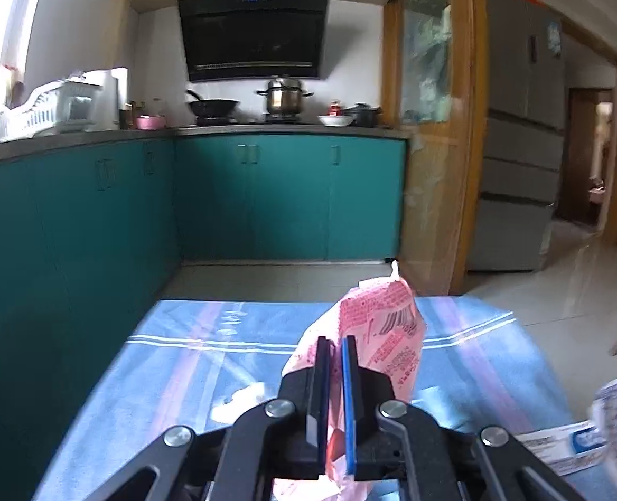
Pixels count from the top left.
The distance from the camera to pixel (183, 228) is 1.74 metres.
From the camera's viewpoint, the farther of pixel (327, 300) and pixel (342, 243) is pixel (342, 243).
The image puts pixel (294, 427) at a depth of 0.07 metres.
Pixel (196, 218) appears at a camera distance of 1.73 metres.
